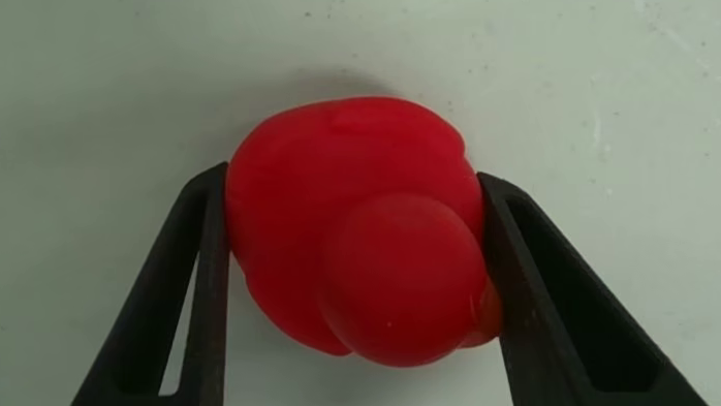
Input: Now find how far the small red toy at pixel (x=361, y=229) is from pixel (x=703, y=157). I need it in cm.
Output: approximately 7.3 cm
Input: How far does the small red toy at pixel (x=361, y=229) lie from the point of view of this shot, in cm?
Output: approximately 10.7 cm
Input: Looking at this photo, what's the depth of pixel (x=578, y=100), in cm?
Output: approximately 13.0 cm
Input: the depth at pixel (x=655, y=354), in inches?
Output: approximately 3.6 in
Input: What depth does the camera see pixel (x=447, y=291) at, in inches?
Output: approximately 4.2 in
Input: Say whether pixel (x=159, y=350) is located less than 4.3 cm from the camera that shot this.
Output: no
